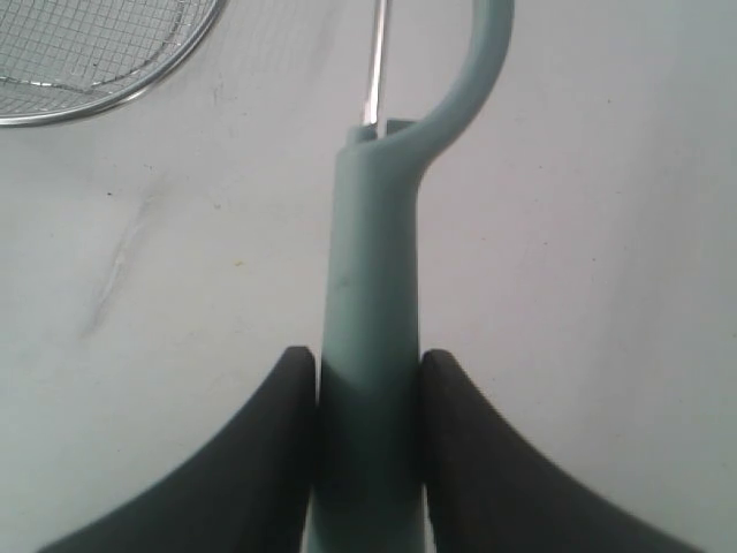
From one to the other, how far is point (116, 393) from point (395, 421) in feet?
0.79

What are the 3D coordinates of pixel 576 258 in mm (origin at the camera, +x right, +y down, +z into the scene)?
(114, 3, 310)

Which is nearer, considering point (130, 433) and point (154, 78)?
point (154, 78)

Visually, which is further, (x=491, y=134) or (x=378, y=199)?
(x=491, y=134)

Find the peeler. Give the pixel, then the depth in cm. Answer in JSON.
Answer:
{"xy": [369, 255], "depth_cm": 11.3}

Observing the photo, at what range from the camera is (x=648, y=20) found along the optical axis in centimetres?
33.0

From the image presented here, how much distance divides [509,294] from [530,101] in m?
0.11

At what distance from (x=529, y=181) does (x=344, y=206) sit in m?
0.22

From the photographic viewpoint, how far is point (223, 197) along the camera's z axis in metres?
0.32

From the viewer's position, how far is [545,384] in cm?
30.0

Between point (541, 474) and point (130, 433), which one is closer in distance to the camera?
point (541, 474)

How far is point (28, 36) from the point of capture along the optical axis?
0.33m

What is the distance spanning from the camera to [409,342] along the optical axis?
111mm

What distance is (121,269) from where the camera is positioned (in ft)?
1.02

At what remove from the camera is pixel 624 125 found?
1.052 feet

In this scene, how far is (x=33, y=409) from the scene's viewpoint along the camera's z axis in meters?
0.30

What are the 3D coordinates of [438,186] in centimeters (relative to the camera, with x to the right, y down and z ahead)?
(4.0, -3.7, 31.8)

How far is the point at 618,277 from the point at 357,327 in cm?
24.2
